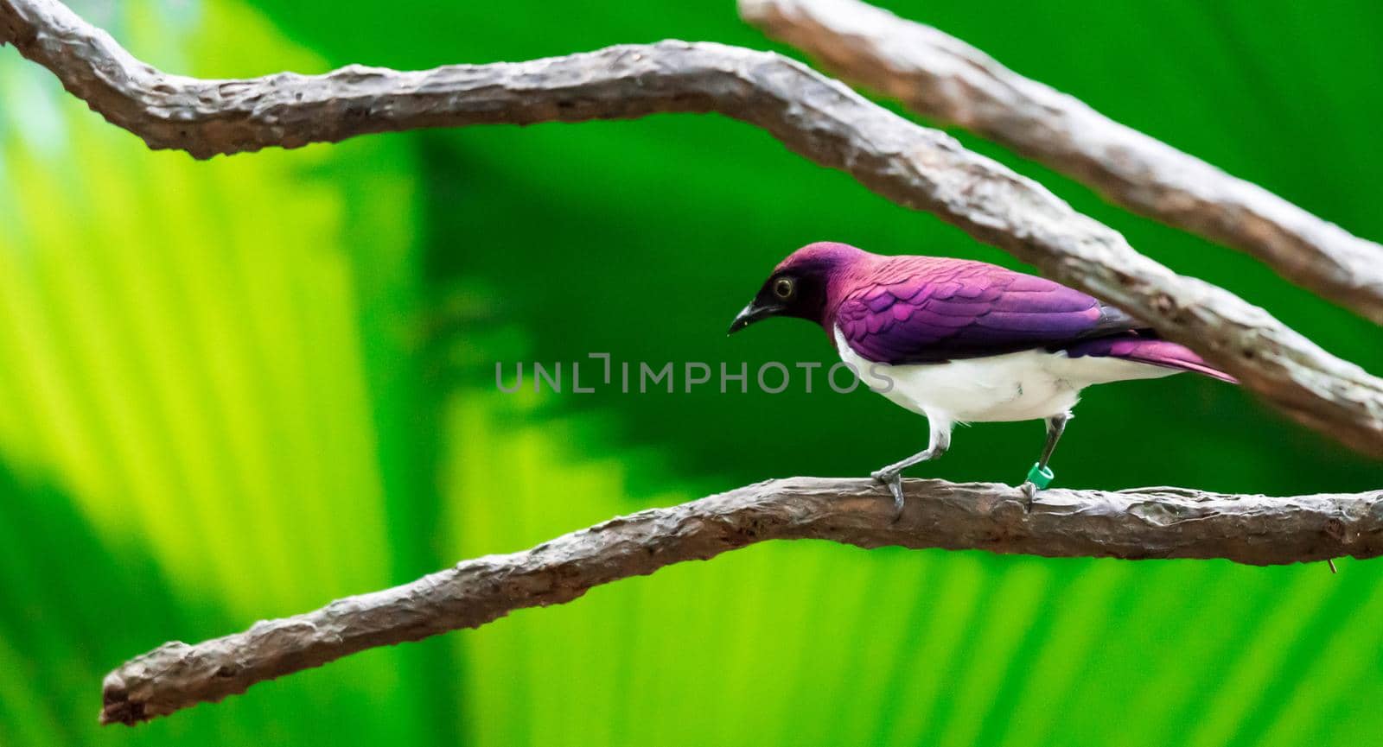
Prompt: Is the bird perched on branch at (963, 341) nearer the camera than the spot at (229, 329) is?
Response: Yes.

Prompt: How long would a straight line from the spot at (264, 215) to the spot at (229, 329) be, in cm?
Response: Approximately 4.9 cm.

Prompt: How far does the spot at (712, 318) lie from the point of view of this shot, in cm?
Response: Approximately 60.7 cm.

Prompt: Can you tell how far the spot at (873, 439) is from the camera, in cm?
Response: Approximately 63.4 cm.

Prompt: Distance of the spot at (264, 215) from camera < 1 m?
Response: Yes.

